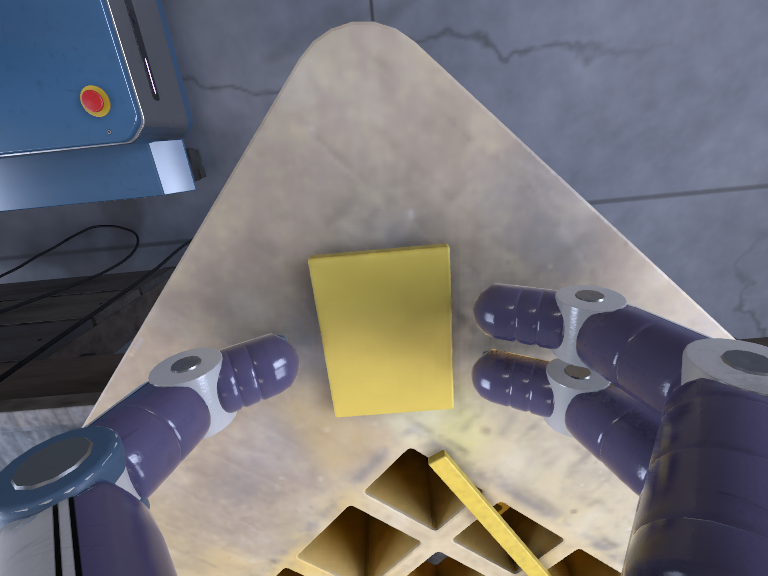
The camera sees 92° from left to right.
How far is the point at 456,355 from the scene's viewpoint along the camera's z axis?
0.133 metres

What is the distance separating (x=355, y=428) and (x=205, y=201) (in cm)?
96.0

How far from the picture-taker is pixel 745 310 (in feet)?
3.510

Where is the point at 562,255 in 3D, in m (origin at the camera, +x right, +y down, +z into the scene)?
(0.057, -0.010, 0.119)

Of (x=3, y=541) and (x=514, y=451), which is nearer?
(x=3, y=541)

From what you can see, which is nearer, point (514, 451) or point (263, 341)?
point (263, 341)

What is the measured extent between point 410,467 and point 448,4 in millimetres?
932

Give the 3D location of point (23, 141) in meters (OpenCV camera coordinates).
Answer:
(-0.627, -0.255, 0.646)

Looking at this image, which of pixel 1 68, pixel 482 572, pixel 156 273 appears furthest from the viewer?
pixel 156 273

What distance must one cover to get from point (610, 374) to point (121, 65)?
2.656 ft

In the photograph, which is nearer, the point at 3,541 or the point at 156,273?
the point at 3,541

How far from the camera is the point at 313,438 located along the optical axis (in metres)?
0.147

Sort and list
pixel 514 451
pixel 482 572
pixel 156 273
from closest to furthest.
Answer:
pixel 514 451 < pixel 482 572 < pixel 156 273

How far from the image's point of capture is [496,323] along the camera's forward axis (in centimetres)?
10.2

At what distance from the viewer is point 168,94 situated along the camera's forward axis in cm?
73.2

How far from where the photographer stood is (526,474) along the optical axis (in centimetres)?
15.5

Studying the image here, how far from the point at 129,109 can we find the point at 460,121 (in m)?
0.741

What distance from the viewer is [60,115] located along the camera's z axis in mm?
632

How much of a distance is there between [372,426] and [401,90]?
0.117 m

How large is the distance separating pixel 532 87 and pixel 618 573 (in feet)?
3.038

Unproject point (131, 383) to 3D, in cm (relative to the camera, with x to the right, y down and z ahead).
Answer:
(-9.3, 3.5, 13.7)

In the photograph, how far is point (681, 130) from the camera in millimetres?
889

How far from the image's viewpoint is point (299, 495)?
0.159 m
